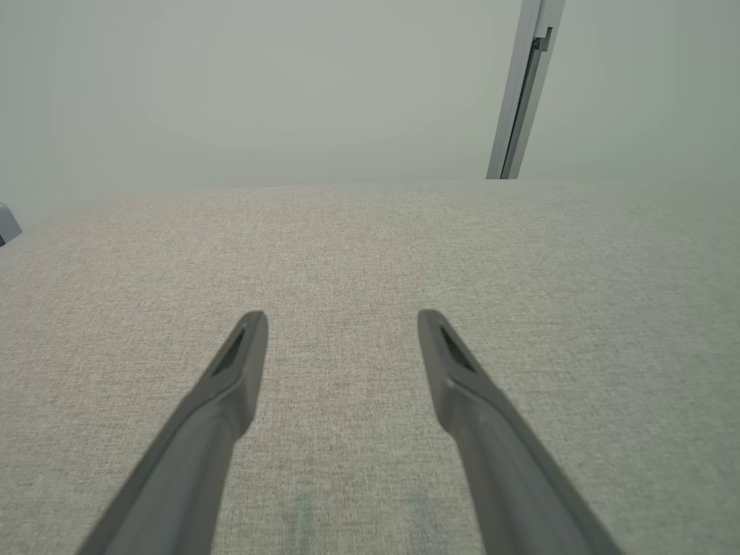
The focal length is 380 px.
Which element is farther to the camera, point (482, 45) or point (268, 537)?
point (482, 45)

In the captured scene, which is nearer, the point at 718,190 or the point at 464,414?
the point at 464,414

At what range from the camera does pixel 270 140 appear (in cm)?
66.7

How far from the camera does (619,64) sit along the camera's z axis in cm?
64.7

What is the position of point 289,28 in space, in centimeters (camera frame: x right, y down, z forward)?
(-12.2, -37.7, 57.5)

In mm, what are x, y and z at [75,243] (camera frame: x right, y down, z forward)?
(-264, -30, 322)

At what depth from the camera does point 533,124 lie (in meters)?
0.70

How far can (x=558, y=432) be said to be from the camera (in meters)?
0.17

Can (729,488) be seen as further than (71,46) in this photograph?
No

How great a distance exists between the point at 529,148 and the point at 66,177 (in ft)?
2.84

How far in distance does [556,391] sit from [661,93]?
0.74m

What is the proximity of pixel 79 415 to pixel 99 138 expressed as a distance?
2.119ft

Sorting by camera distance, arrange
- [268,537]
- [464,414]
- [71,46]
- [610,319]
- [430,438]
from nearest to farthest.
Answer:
[464,414], [268,537], [430,438], [610,319], [71,46]

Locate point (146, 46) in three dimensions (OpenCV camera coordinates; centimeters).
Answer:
(-34.4, -35.6, 56.8)

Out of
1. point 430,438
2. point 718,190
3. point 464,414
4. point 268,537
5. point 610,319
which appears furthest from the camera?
point 718,190

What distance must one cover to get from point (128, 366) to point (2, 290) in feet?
0.55

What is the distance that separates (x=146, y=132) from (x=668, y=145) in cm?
94.8

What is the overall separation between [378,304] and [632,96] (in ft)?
2.33

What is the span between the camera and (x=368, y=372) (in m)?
0.20

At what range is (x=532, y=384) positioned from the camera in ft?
0.63

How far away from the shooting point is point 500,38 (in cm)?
61.4

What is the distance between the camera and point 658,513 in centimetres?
14.7

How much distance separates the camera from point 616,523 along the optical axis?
0.14 m
